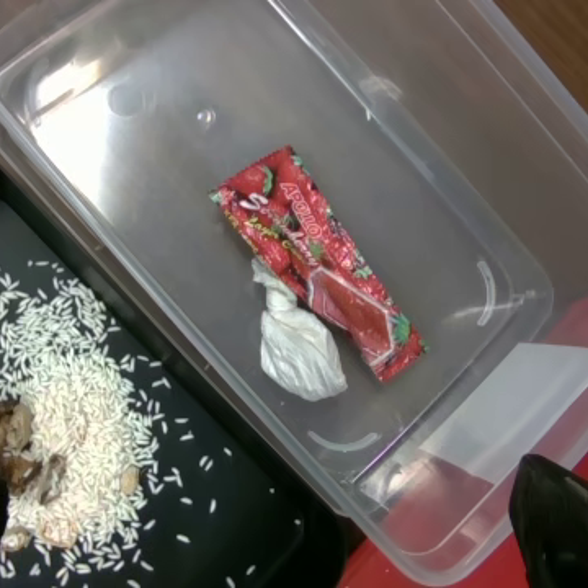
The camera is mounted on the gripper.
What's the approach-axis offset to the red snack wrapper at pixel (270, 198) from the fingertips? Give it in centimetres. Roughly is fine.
Around 20 centimetres to go.

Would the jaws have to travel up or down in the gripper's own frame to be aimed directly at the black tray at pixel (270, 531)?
It's down.

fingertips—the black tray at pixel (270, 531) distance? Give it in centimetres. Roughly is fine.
About 20 centimetres straight-line.

